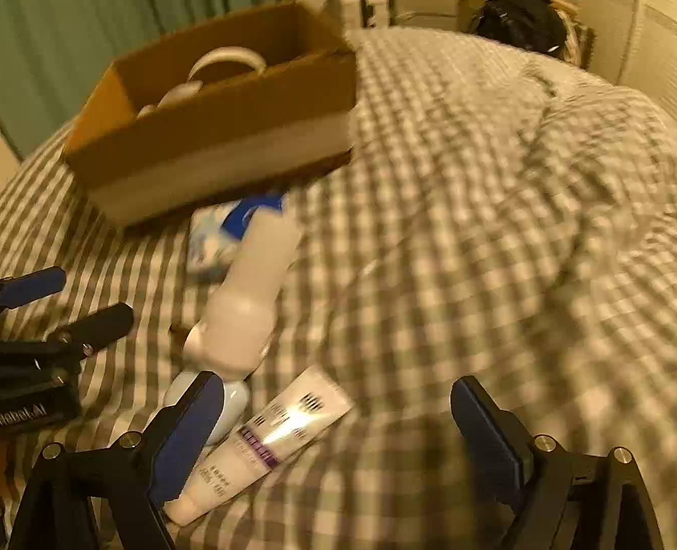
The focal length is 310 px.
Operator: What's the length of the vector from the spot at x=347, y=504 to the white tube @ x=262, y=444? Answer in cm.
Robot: ~5.0 centimeters
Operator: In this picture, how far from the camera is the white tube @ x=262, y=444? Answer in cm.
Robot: 12.9 centimeters.
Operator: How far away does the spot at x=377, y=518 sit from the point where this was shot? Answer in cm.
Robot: Around 9.3 centimeters.
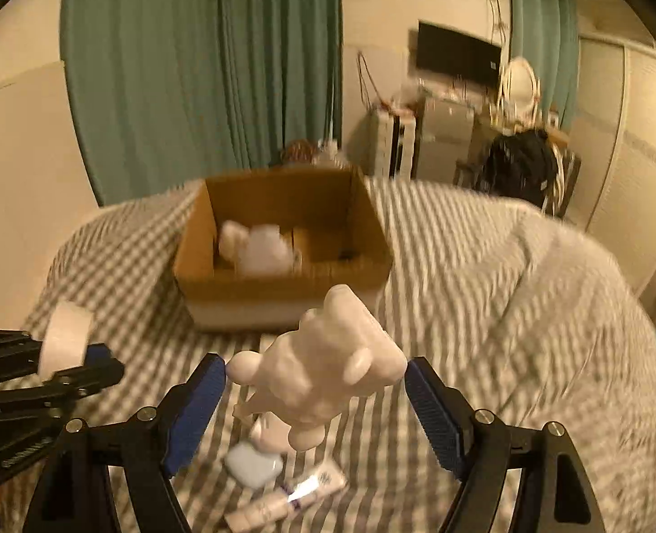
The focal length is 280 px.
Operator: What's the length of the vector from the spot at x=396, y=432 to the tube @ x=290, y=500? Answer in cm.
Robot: ~11.2 centimeters
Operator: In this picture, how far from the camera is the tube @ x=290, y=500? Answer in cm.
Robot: 16.4 centimeters.
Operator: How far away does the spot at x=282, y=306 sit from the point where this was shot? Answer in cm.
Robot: Around 27.2 centimeters.
